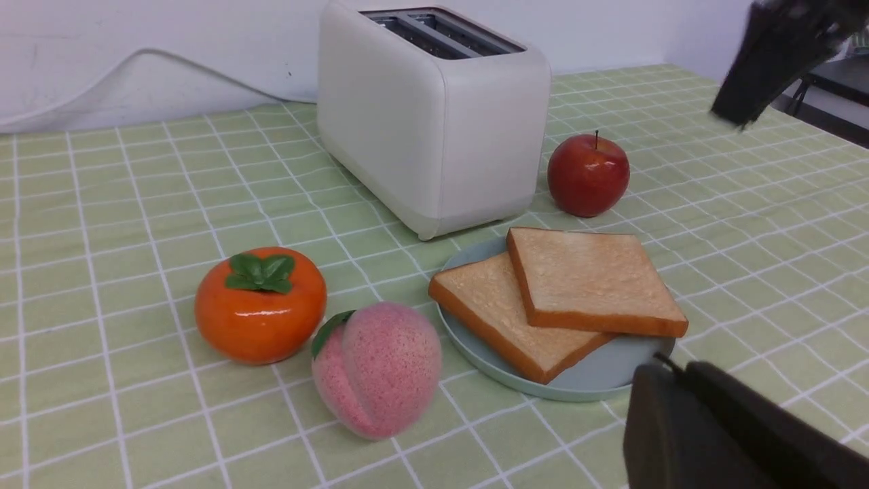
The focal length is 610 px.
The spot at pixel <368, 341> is 7 cm above the table.
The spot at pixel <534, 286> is 4 cm above the table.
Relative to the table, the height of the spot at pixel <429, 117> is 13 cm.
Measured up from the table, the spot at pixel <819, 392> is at 0 cm.
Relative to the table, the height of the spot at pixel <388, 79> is 14 cm.
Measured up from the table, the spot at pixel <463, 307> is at 3 cm.
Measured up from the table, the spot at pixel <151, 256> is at 0 cm.
